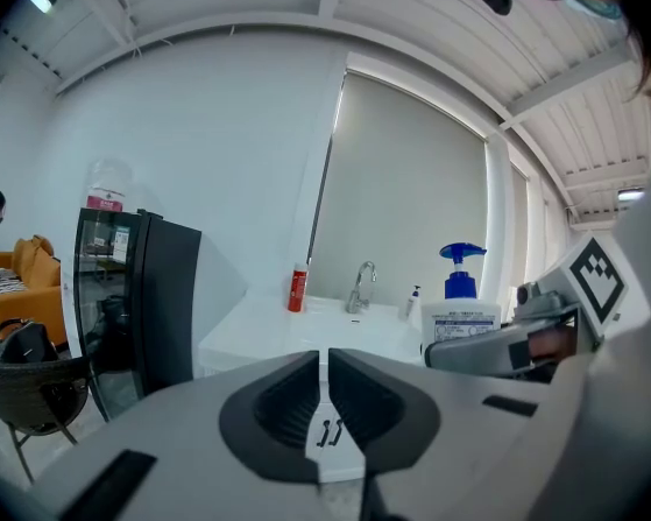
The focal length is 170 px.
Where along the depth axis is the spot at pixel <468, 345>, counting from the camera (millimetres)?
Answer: About 95 millimetres.
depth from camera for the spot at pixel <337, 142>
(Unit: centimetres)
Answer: About 100.8 centimetres.
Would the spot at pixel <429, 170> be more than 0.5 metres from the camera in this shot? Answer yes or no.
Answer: Yes.
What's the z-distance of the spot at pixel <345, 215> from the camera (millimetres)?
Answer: About 1029 millimetres.
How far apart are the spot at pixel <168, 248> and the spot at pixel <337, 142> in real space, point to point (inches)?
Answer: About 42.6 inches.
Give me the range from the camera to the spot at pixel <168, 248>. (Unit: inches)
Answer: About 20.0 inches.
